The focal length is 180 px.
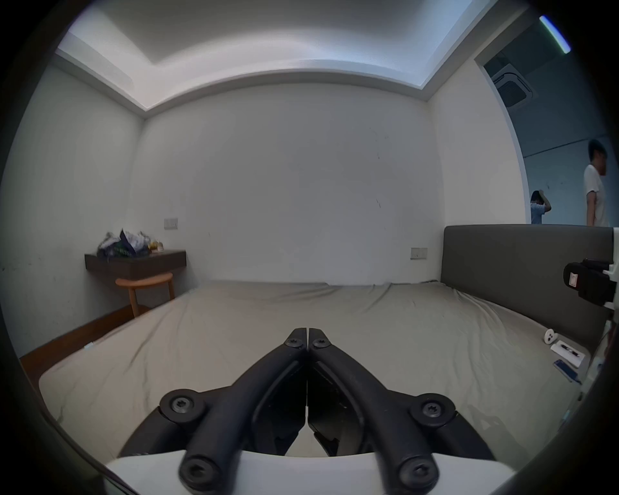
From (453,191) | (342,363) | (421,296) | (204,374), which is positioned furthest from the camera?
(453,191)

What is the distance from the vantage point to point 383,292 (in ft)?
3.927

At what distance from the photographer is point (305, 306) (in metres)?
0.978

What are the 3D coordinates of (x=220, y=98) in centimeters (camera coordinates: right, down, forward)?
(-89.3, -149.2, 127.9)

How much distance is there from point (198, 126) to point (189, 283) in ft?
4.915

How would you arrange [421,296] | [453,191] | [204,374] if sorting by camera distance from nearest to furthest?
[204,374] → [421,296] → [453,191]

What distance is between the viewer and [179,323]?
65.1cm

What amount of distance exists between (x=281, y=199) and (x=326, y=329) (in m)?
0.993

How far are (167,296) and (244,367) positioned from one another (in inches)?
44.85

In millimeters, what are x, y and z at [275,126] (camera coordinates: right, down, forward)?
(-292, -1032, 1315)

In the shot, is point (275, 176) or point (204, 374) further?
point (275, 176)

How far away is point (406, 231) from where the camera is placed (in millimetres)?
1382

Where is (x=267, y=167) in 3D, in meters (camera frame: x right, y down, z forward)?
(-0.338, -0.643, 1.340)

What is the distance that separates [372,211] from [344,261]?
17.74 inches

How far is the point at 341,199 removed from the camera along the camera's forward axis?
1.363 meters

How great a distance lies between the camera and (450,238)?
4.102 feet

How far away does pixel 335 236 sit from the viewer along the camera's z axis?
1381 mm

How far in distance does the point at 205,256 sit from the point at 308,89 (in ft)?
5.801

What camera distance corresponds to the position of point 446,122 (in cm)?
111.4

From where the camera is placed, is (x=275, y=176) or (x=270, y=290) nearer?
(x=270, y=290)

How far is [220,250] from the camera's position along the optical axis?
4.545ft

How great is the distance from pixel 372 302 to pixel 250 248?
96.8 cm

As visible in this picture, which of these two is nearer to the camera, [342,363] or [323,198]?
[342,363]
